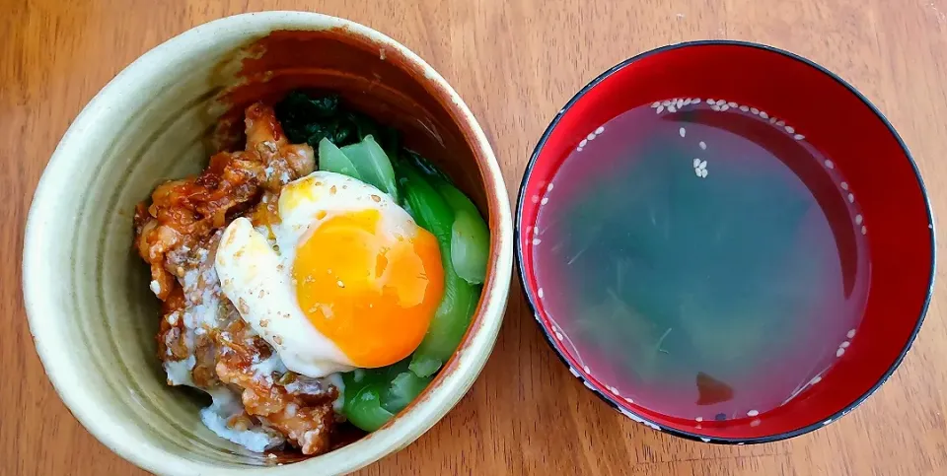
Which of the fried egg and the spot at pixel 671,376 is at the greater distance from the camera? The spot at pixel 671,376.
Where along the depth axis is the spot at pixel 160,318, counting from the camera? 324 mm.
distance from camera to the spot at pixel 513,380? 342 mm.
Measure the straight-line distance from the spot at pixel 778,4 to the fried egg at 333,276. 192 mm.
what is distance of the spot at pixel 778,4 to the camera 372 mm.
